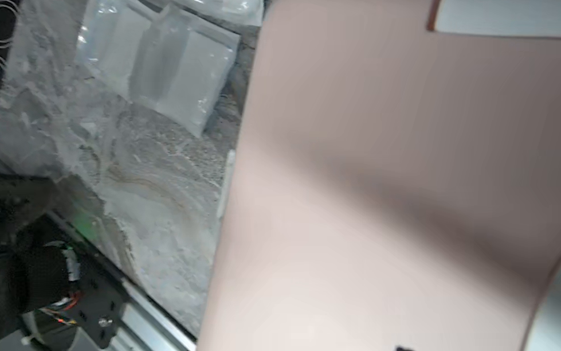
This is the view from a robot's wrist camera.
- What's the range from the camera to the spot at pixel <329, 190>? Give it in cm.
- 17.0 cm
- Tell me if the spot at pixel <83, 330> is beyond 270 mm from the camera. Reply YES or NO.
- YES
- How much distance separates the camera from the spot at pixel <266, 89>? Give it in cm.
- 17.9 cm
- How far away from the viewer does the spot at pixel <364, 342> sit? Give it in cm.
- 16.7 cm
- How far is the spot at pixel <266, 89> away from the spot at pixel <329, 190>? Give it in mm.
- 52 mm
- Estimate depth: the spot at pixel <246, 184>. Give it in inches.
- 7.3 in
